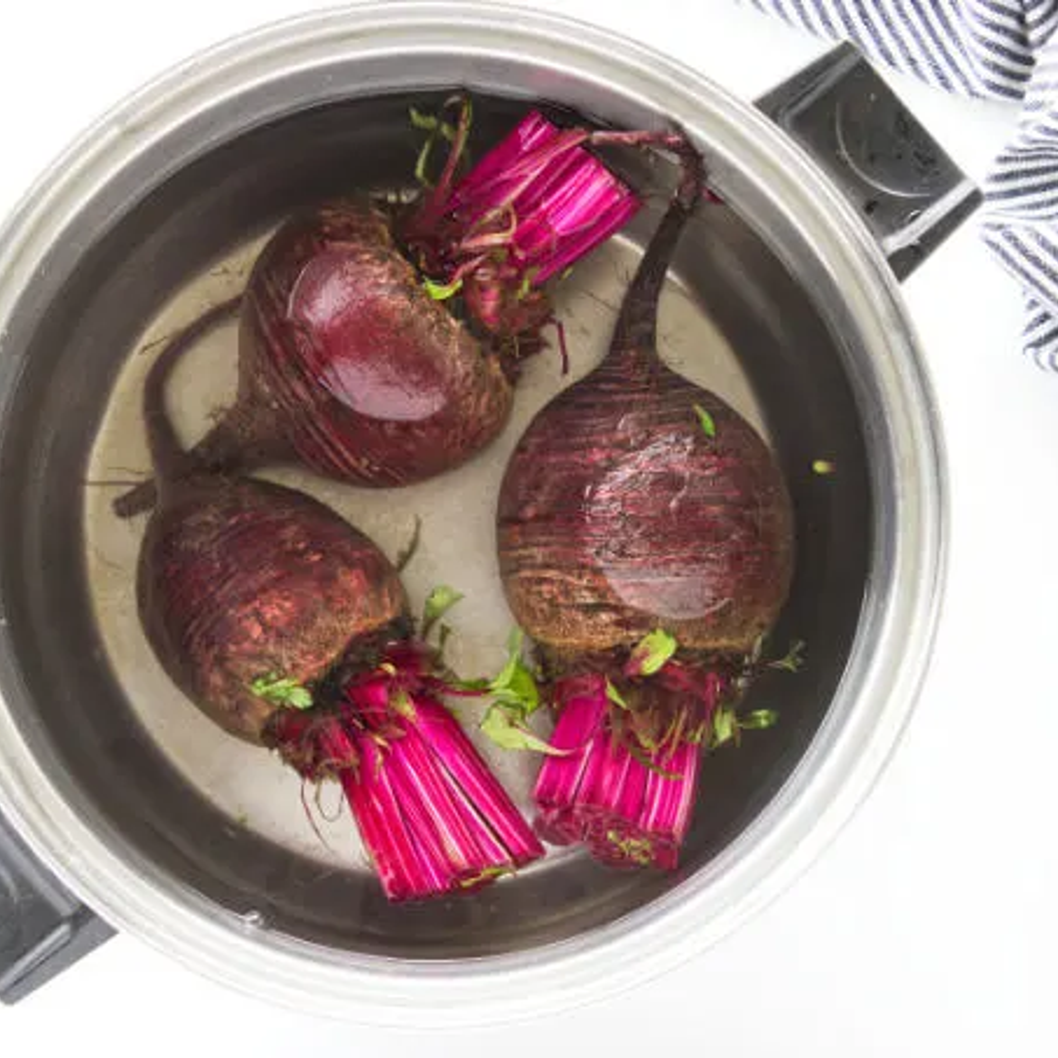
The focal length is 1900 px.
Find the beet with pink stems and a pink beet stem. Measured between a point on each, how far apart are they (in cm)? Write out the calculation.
Beet with pink stems: at (638, 573), depth ≈ 45.9 cm
Pink beet stem: at (426, 790), depth ≈ 48.6 cm
Gap in the image plane ≈ 7.7 cm
Depth gap = 48.6 − 45.9 = 2.7 cm
Straight-line distance = √(gap in the image plane² + depth gap²) = √(7.7² + 2.7²) = 8.2 cm
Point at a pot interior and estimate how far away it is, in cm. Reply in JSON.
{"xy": [94, 571], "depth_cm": 50.5}
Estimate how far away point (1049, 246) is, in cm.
46.0
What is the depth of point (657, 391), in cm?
46.8
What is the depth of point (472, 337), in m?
0.466
